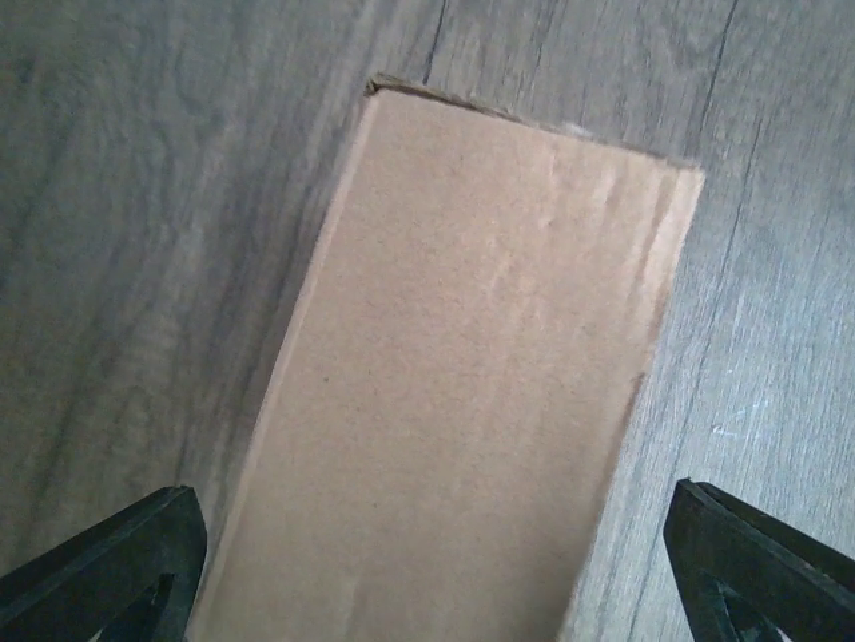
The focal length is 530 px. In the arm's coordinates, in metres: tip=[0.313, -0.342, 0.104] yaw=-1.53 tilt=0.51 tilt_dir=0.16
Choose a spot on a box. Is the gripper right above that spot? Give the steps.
Box: pixel (461, 367)
Where the gripper would land: (436, 516)
Error right in the picture ≈ 0.005 m
Error up in the picture ≈ 0.027 m
Picture right, in the arm's axes = (cos(yaw), sin(yaw)) = (cos(-1.53), sin(-1.53)) = (0.041, -0.999)
Picture up, in the arm's axes = (-sin(yaw), cos(yaw)) = (0.999, 0.041)
Move = error right · picture right + error up · picture up = 0.005 · (0.041, -0.999) + 0.027 · (0.999, 0.041) = (0.027, -0.004) m
Goal = tip + move = (0.313, -0.342) + (0.027, -0.004) = (0.340, -0.346) m
Length of the move = √(0.027² + (-0.004)²) = 0.027 m
Lined up (within 0.02 m)? 0.027 ≥ 0.02, so no
